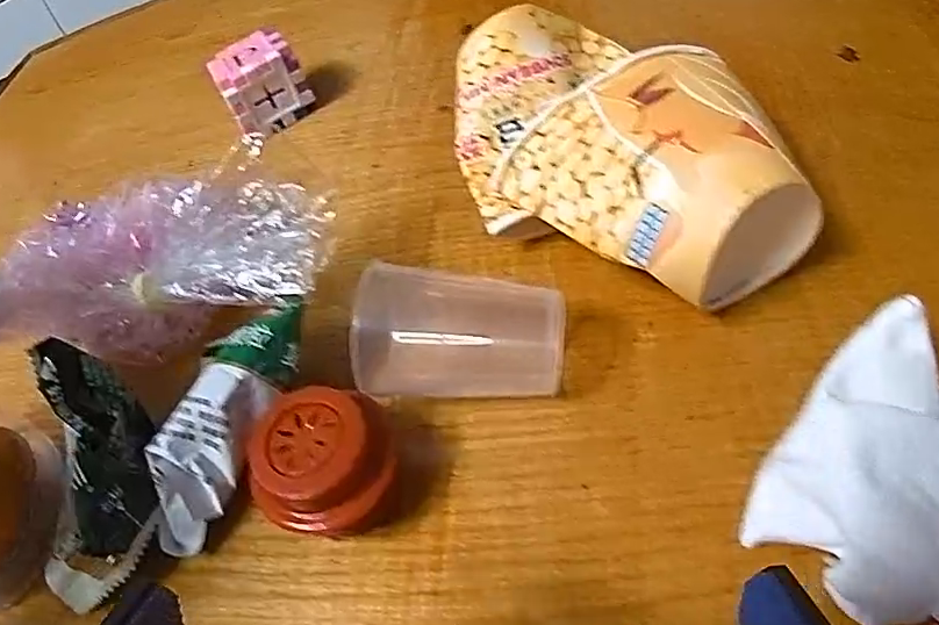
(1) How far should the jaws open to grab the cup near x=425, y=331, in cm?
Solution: 3.3 cm
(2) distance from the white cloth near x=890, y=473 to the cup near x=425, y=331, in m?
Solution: 0.123 m
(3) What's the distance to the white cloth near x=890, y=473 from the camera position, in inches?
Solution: 5.5 in
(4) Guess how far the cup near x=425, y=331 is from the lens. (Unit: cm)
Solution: 19.0 cm
